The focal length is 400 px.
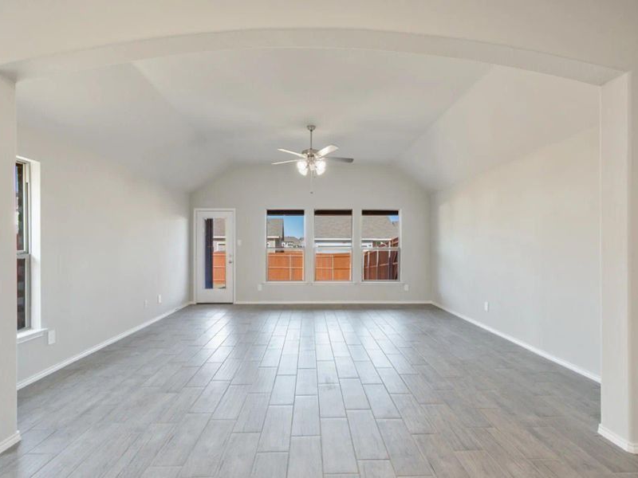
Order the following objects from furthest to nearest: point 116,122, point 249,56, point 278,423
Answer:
point 116,122
point 249,56
point 278,423

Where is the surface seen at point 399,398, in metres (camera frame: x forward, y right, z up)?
(3.20, 0.64, -1.28)

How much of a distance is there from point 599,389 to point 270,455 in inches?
112

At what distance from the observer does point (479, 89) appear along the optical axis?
163 inches

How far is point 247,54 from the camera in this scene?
134 inches

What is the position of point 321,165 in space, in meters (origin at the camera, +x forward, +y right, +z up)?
(5.38, 0.04, 0.99)

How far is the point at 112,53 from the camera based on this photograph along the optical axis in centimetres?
233

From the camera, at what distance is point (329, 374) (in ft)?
12.4

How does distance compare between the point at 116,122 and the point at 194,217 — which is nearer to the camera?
the point at 116,122

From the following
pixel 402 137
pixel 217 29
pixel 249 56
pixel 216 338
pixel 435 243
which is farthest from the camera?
pixel 435 243

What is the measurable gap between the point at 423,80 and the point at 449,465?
3.35 m

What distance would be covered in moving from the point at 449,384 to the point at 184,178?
555cm

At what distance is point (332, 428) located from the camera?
2668 millimetres

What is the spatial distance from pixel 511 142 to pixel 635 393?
312 cm

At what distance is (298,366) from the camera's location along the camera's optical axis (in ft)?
13.2

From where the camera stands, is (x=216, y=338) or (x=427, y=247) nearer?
(x=216, y=338)

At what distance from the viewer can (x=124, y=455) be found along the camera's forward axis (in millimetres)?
2311

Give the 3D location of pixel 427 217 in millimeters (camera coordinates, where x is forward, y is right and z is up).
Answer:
(8353, 2262, 456)

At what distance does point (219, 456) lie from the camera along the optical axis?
7.56ft

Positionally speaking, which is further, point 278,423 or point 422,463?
point 278,423

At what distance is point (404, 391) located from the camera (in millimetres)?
3353

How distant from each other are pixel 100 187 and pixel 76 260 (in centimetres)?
96

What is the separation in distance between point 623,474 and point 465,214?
480 cm
